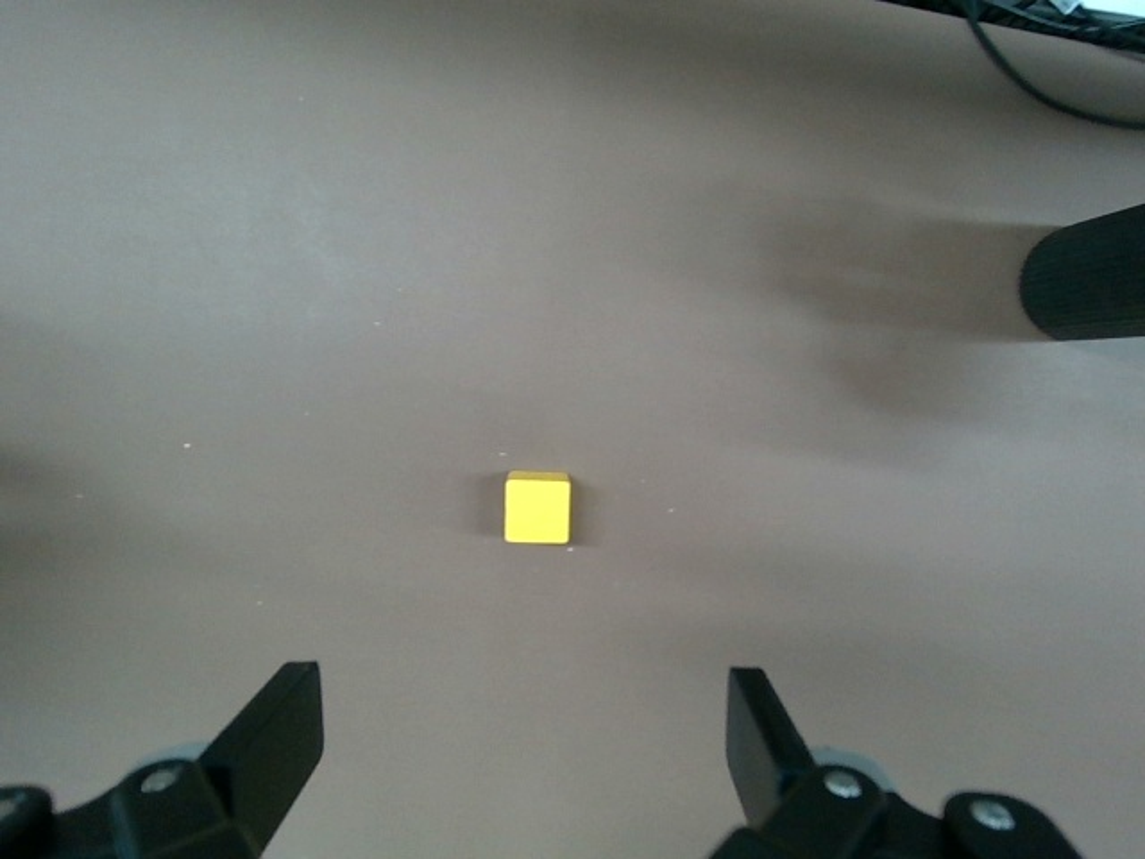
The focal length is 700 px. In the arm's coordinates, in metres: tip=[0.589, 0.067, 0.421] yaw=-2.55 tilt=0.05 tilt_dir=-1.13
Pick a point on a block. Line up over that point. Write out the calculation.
Block: at (535, 507)
Going straight down, the gripper lands at: (555, 477)
Gap right in the picture ≈ -0.015 m
Gap up in the picture ≈ -0.021 m
Picture right, in the arm's axes = (cos(yaw), sin(yaw)) = (cos(-2.55), sin(-2.55)) = (-0.830, -0.558)
Picture up, in the arm's axes = (-sin(yaw), cos(yaw)) = (0.558, -0.830)
Move = gap right · picture right + gap up · picture up = -0.015 · (-0.830, -0.558) + (-0.021) · (0.558, -0.830) = (0.001, 0.026) m
Target = tip + move = (0.589, 0.067) + (0.001, 0.026) = (0.590, 0.093) m
Distance to move = √(0.001² + 0.026²) = 0.026 m
Lined up already (within 0.02 m)? 0.026 ≥ 0.02, so no
